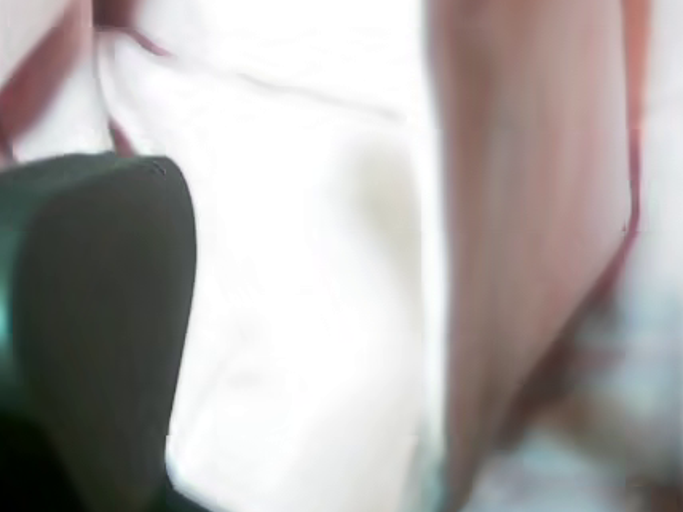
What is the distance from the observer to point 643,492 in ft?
0.438

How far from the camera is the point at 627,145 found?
108mm

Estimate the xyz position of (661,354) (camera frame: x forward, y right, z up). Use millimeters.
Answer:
(119, 46, -14)

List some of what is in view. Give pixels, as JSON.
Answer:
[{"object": "pink T-shirt", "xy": [460, 122]}]

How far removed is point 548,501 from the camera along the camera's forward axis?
0.446 feet

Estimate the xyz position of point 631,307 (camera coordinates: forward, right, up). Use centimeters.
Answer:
(11.9, 4.1, -0.7)

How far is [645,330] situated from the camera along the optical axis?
0.119 meters

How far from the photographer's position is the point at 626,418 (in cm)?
13.5

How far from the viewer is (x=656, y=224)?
4.20 inches

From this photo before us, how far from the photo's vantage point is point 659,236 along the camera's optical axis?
0.351 feet

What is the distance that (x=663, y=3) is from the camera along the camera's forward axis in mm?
100
